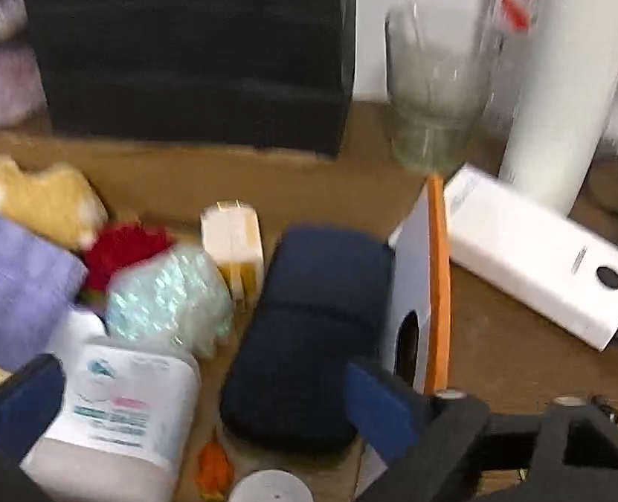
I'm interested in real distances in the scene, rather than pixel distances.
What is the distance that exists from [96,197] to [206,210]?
0.072 m

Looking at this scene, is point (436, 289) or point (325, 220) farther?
point (325, 220)

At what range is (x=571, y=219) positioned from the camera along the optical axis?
0.386 meters

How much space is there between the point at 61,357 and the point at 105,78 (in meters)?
0.235

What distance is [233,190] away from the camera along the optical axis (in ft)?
1.089

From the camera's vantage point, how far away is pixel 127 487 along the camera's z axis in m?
0.208

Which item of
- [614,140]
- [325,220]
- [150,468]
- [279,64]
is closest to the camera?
[150,468]

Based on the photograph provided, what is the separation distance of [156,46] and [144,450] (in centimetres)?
28.8

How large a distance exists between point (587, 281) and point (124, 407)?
0.883ft

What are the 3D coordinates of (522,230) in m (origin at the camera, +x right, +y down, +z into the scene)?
(0.138, -0.012, 0.338)

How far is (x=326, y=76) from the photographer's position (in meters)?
0.369

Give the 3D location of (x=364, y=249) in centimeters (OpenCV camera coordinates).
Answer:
(3.3, -0.1, 32.3)

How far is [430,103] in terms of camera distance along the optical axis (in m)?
0.375

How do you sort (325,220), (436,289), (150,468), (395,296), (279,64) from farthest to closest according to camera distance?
(279,64) → (325,220) → (395,296) → (436,289) → (150,468)

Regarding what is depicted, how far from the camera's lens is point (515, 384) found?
29.5 centimetres

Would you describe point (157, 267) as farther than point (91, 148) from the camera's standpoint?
No

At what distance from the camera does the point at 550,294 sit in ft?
1.019

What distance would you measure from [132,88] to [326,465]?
31.3 centimetres

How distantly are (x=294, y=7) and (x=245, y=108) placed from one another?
0.092 metres

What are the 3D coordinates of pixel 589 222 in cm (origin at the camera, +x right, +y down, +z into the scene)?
(21.5, -1.9, 38.3)

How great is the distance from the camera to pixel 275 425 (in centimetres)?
25.1

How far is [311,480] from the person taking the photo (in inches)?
10.02

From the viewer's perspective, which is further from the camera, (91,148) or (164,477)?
(91,148)
